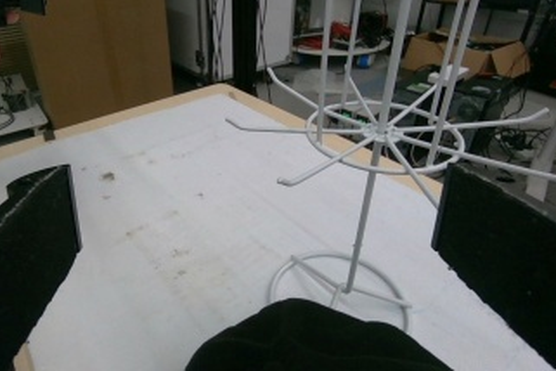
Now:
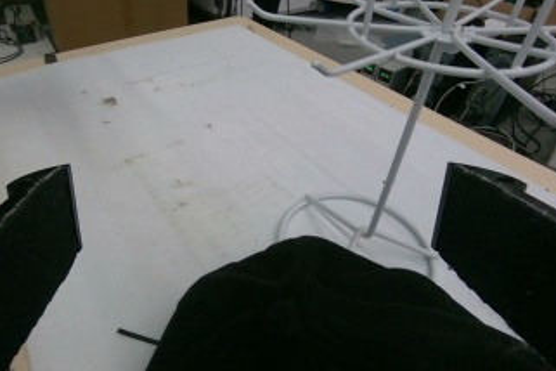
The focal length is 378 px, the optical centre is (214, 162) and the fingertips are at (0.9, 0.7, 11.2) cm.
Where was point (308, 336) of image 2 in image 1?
out of view
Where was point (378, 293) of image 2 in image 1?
[355, 347]
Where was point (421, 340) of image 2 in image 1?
out of view
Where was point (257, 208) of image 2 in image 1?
[249, 271]
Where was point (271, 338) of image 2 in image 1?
out of view
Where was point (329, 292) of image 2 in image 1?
[310, 352]
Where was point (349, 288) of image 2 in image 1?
[330, 345]
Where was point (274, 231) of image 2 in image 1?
[265, 292]
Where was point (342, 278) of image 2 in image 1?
[324, 335]
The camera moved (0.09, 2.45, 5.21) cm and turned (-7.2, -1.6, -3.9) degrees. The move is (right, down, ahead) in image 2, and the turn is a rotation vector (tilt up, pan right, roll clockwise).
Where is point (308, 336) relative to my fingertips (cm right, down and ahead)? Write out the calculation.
In image 1: out of view, so can't triangulate
Estimated depth: about 16.5 cm
Right of the camera = (x - centre x) * depth / focal length = (308 - 214) * 16.5 / 378 = 4.1 cm
Down from the camera = (y - centre y) * depth / focal length = (336 - 162) * 16.5 / 378 = 7.6 cm
Offset = (right, down, depth) - fingertips = (4.1, 7.6, 16.5) - (0.9, 0.7, 11.2) = (3.2, 6.9, 5.3) cm
Is that point where the fingertips would close? no
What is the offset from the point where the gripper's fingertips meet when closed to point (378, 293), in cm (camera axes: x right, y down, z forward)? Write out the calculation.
In image 1: (355, 347)
Lens distortion: small
Without the rotation = (355, 347) rotated by (7.2, 1.6, 3.9) degrees = (349, 302)
Shift in x = 349 - 378 = -29 px
Pixels from centre = 349 - 214 = 135 px
Depth = (focal length * move right - pixels from centre * move ahead) / shift = (378 * 0.09 - 135 * 5.21) / (-29) = (34.02 - 703.35) / (-29) = -669.33 / (-29) = 23.1 cm
Right of the camera = (x - centre x) * depth / focal length = (378 - 214) * 23.1 / 378 = 10.0 cm
Down from the camera = (y - centre y) * depth / focal length = (293 - 162) * 23.1 / 378 = 8.0 cm
Offset = (right, down, depth) - fingertips = (10.0, 8.0, 23.1) - (0.9, 0.7, 11.2) = (9.1, 7.3, 11.9) cm
Is that point where the fingertips would close? no
